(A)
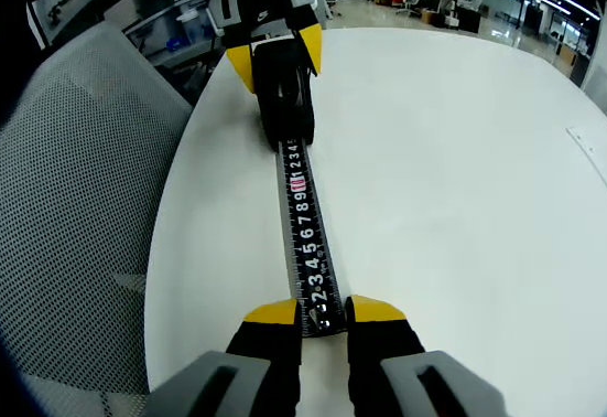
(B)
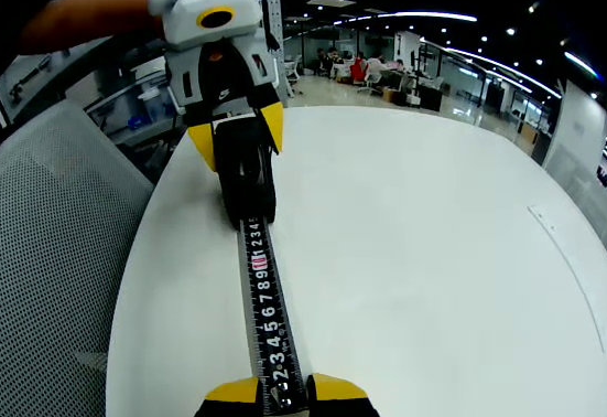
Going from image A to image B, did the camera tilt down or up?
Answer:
Up.
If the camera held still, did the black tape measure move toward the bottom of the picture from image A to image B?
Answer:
Yes.
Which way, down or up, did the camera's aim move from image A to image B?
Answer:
Up.
